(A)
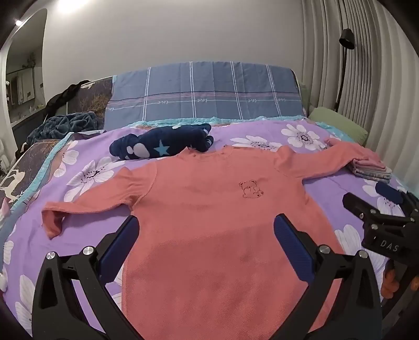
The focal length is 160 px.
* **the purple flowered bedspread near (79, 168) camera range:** 47.7 cm
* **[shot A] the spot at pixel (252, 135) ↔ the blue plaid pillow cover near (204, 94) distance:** 53.0 cm
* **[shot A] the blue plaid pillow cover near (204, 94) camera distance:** 99.1 cm
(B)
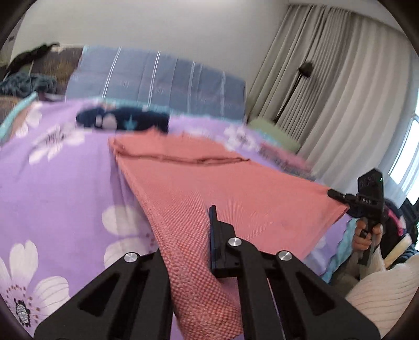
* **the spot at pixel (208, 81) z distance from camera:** 122.9 cm
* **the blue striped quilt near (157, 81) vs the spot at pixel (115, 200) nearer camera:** The spot at pixel (115, 200)
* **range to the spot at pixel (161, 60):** 96.9 cm
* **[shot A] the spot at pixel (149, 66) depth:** 105.8 cm
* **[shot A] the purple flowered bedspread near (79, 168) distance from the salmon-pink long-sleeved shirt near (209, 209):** 54.0 cm
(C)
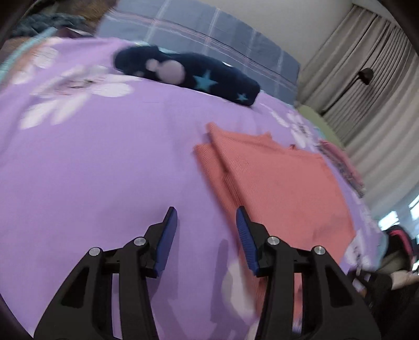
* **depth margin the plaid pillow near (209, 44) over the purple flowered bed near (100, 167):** 57.7 cm
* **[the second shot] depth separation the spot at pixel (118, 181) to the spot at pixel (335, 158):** 70.8 cm
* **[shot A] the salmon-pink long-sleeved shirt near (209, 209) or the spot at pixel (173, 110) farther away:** The spot at pixel (173, 110)
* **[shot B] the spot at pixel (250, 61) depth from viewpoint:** 148.5 cm
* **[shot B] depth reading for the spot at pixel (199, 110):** 120.1 cm
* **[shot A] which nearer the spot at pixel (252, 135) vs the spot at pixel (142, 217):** The spot at pixel (142, 217)
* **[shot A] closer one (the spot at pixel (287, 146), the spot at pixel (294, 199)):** The spot at pixel (294, 199)
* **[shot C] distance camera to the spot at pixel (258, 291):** 10.5 cm
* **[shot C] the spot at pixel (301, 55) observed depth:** 113.2 cm
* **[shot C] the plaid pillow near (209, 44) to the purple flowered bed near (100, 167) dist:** 91.6 cm
